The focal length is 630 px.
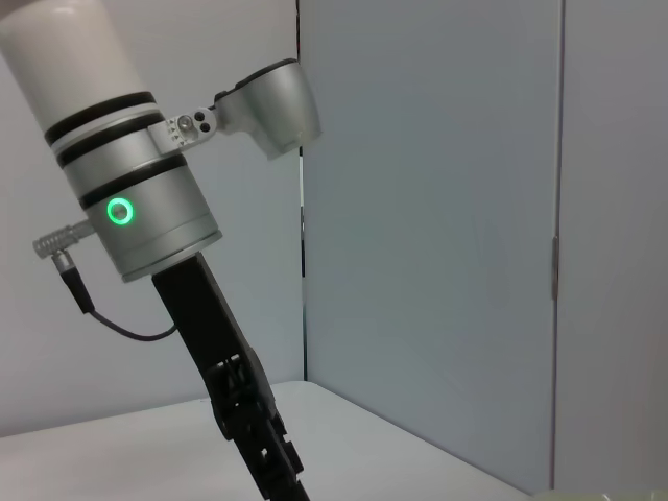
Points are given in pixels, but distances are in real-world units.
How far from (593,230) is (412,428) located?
295 millimetres

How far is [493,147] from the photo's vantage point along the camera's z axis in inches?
20.34

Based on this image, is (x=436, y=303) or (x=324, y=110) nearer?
(x=436, y=303)

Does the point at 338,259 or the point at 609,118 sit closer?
the point at 609,118

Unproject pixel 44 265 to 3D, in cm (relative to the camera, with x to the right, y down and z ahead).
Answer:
(-31.2, 1.4, 67.0)

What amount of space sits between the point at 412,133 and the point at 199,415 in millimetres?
382

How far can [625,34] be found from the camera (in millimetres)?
411

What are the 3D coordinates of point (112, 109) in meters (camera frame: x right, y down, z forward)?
(-0.096, -0.060, 0.269)

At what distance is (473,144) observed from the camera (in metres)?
0.54

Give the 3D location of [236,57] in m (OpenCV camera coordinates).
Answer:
(-0.123, -0.228, 0.745)

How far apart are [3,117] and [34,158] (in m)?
0.05

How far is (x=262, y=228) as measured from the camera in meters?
0.78

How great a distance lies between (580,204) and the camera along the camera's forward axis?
0.45 metres

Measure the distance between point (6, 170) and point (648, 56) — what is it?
0.58 m

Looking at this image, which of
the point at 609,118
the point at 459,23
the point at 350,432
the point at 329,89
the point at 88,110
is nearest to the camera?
the point at 88,110

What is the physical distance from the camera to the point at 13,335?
663 mm

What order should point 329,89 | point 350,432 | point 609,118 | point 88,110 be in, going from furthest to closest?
point 329,89 → point 350,432 → point 609,118 → point 88,110

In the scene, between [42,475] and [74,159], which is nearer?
[74,159]

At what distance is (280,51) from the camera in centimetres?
77.1

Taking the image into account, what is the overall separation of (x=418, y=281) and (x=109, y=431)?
1.158 feet

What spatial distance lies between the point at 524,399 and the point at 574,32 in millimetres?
280

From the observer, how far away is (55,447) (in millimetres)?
620

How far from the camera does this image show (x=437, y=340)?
1.960 feet
